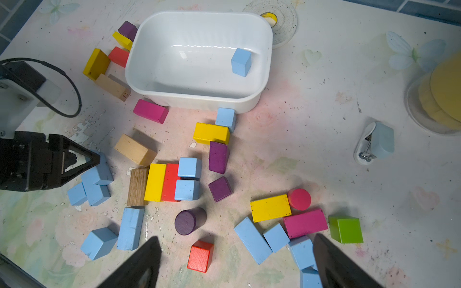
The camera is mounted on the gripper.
### How far do I shift left or right to line up with the small stapler seen at (375, 146)? Measure in mm. Just the number. Count right as positive.
207

### Between the cube seen at (98, 244) and the long blue brick seen at (257, 245), which sits closer to the tool tip?
long blue brick

### Tool tip moves 300 millimeters along its heading. Still short of the small stapler seen at (375, 146) afterwards?
no

### Say whether the yellow block seen at (269, 208) is left of the gripper.
no

### tcp to the yellow block seen at (269, 208) along the approach axis, how far
Measure in mm. Just the number.
128

